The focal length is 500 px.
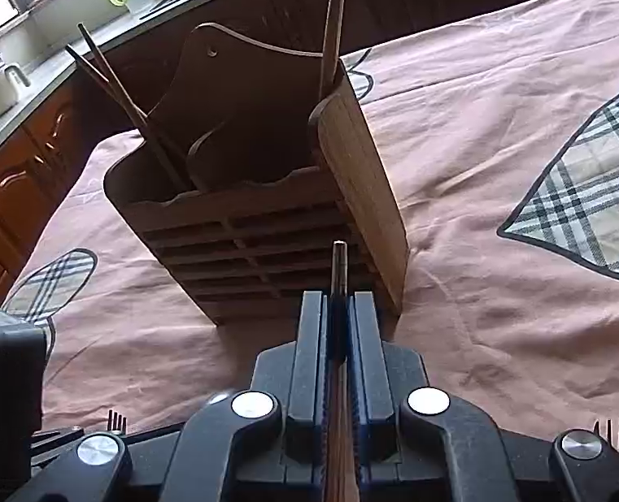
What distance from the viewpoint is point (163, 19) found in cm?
133.2

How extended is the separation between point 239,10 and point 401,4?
46.2 cm

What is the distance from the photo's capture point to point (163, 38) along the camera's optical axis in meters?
1.38

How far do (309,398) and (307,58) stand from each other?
8.58 inches

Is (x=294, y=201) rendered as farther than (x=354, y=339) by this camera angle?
Yes

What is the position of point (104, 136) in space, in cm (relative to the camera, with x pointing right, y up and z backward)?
(-70.0, 37.1, -157.0)

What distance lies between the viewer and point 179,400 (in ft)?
1.06

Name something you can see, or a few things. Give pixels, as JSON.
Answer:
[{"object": "chopstick", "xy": [337, 432]}]

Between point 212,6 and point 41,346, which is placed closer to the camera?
point 41,346

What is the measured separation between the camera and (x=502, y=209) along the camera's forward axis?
32.3 cm

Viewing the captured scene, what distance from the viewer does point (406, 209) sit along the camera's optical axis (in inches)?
14.34

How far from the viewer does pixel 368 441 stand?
7.4 cm

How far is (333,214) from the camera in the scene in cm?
25.2

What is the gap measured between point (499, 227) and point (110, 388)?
304mm

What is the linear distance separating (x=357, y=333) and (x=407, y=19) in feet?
4.47

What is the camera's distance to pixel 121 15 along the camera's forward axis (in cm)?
179.6

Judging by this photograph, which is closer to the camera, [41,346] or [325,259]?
[41,346]

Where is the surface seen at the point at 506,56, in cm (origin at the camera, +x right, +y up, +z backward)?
(20.1, 19.3, -45.3)
